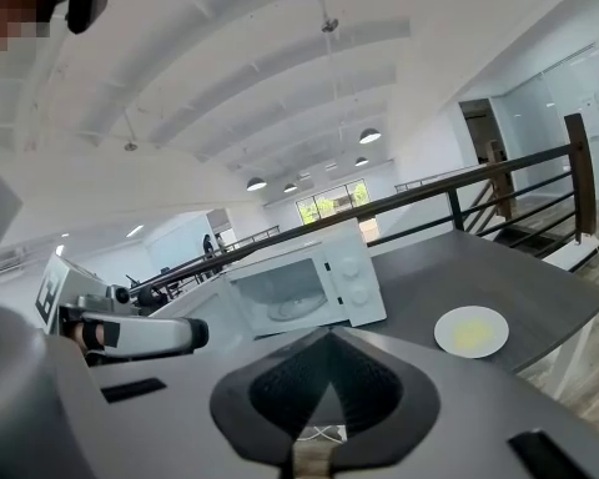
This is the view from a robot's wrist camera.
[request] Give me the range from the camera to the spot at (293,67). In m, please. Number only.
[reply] 2.882
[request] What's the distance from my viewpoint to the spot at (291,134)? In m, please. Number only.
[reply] 5.346
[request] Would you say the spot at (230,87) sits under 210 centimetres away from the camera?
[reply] No.
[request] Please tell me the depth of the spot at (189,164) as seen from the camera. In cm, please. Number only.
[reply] 478.9
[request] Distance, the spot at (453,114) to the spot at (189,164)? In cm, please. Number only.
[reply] 647.5
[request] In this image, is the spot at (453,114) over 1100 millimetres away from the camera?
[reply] Yes.
